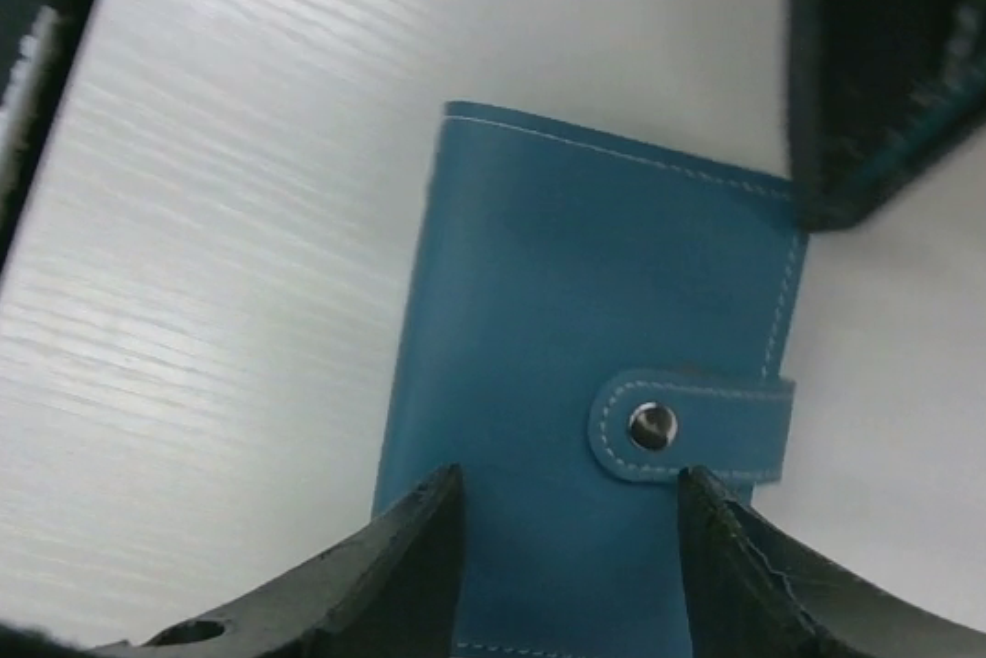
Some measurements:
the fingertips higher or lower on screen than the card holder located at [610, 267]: lower
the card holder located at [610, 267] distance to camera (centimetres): 15.3
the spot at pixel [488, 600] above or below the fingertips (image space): below
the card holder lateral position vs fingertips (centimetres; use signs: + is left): -0.8
